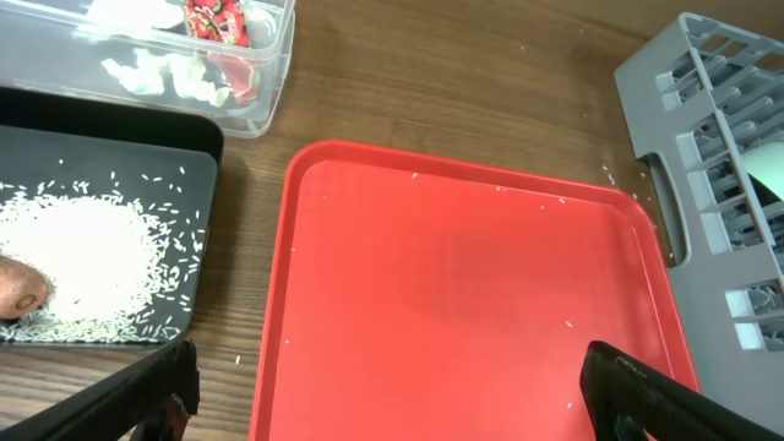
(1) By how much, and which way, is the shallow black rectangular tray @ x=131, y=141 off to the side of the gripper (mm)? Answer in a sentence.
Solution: It's 224 millimeters left.
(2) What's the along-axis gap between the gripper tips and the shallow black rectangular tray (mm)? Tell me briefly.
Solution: Around 263 millimeters forward.
